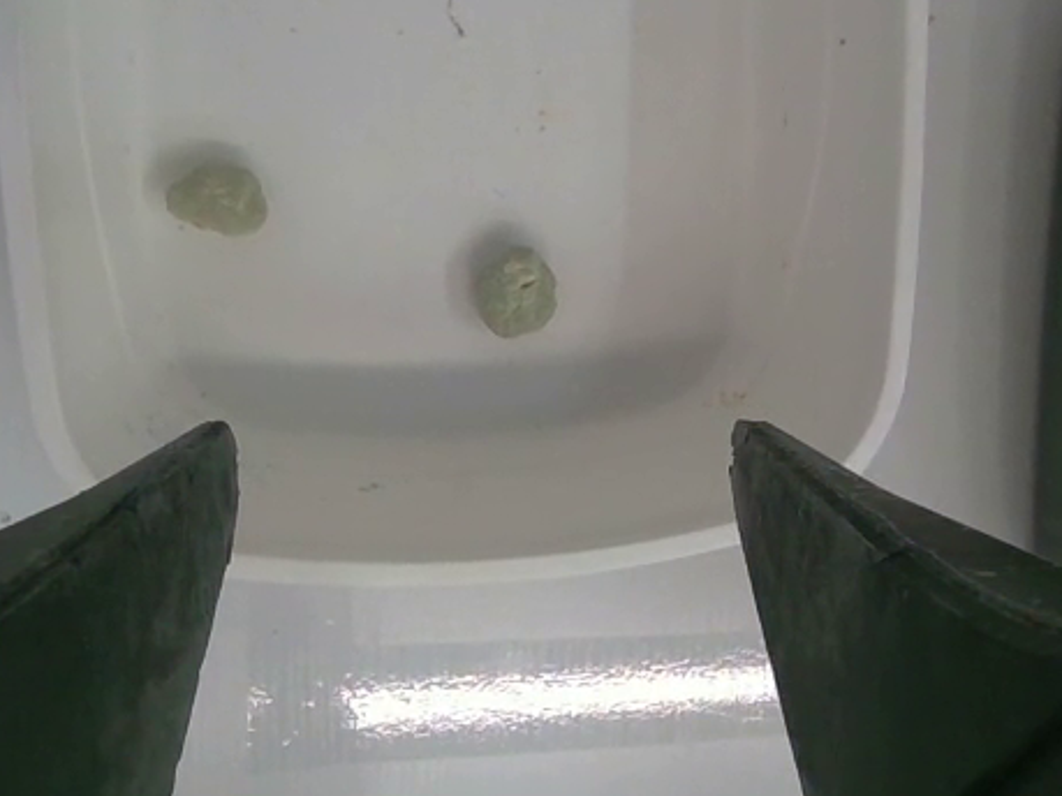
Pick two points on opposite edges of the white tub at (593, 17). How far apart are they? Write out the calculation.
Real span ≈ 27.7 cm
Edge pixels: (3, 178), (917, 178)
Span in the image = 917 - 3 = 914 px
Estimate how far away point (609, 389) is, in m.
0.359
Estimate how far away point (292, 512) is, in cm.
29.6
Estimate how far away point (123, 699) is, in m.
0.103
